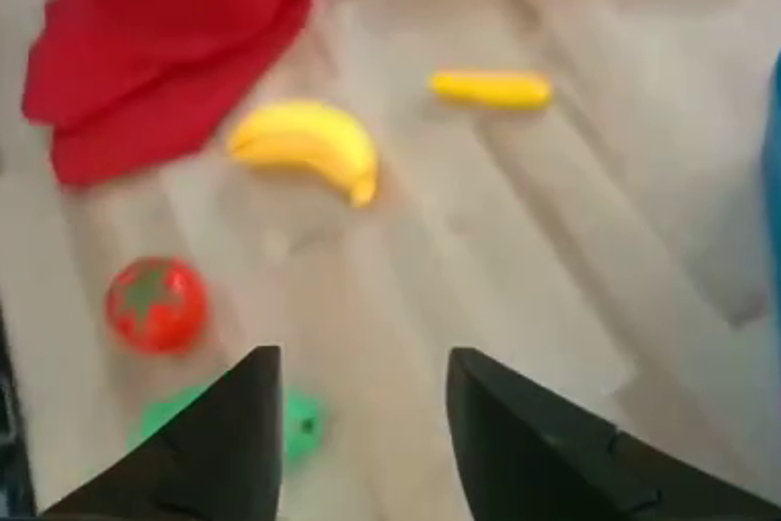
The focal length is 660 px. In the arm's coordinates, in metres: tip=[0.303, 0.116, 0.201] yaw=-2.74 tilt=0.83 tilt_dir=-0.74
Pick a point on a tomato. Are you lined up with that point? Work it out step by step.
Tomato: at (155, 302)
Going straight down, the gripper lands at: (541, 466)
Offset right in the image ≈ -0.178 m
Offset up in the image ≈ 0.083 m
Image right, in the arm's axes = (cos(yaw), sin(yaw)) = (cos(-2.74), sin(-2.74)) = (-0.920, -0.391)
Image up, in the arm's axes = (-sin(yaw), cos(yaw)) = (0.391, -0.920)
Move = offset right × image right + offset up × image up = -0.178 × (-0.920, -0.391) + 0.083 × (0.391, -0.920) = (0.196, -0.007) m
Goal = tip + move = (0.303, 0.116) + (0.196, -0.007) = (0.499, 0.109) m
Length of the move = √(0.196² + (-0.007)²) = 0.196 m
Lined up (within 0.02 m)? 0.196 ≥ 0.02, so no
